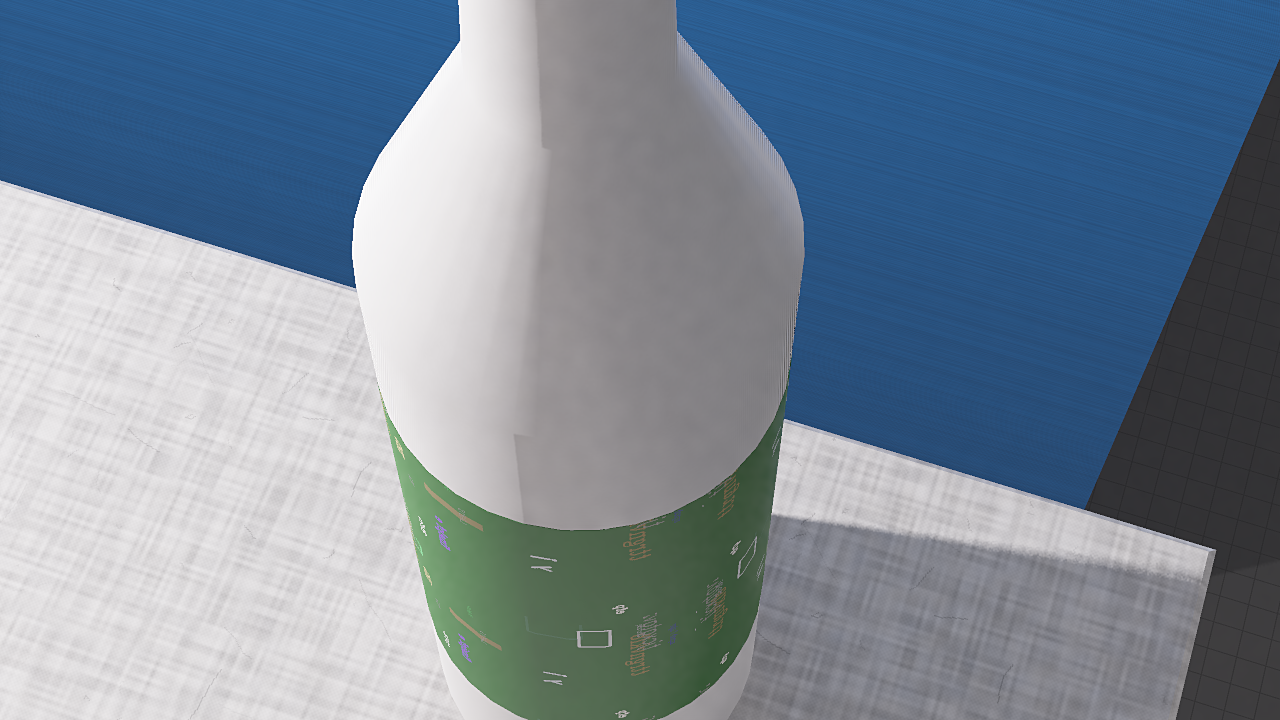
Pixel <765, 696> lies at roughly 533 mm from the camera.
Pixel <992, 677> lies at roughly 535 mm from the camera.
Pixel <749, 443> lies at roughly 392 mm from the camera.
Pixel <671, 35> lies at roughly 317 mm from the camera.
